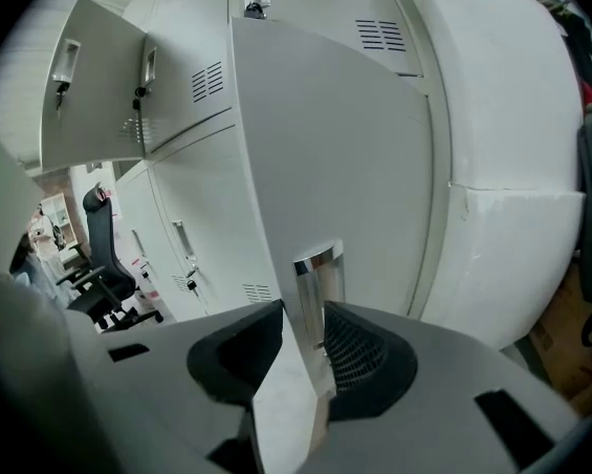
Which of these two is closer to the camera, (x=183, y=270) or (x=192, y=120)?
(x=192, y=120)

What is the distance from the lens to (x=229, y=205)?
0.918ft

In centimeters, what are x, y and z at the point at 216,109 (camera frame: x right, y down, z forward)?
(-13.9, -21.5, 20.9)

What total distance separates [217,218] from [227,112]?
19.6 cm

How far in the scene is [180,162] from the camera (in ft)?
0.875

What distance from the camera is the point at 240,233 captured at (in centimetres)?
30.1

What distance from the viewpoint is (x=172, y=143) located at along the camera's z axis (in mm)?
253

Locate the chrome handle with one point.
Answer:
(318, 277)

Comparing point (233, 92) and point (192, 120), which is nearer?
point (233, 92)

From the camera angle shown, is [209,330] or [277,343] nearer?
[209,330]

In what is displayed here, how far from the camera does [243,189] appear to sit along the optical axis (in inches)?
10.25

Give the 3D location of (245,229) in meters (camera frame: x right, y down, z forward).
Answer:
(-0.095, -0.014, 0.293)

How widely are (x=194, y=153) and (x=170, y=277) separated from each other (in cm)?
42.3

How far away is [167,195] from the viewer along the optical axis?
12.28 inches

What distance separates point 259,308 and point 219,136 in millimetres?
278

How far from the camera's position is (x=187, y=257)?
1.241 ft

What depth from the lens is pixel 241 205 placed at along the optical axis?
27.4 centimetres

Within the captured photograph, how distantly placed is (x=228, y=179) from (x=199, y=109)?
0.147m
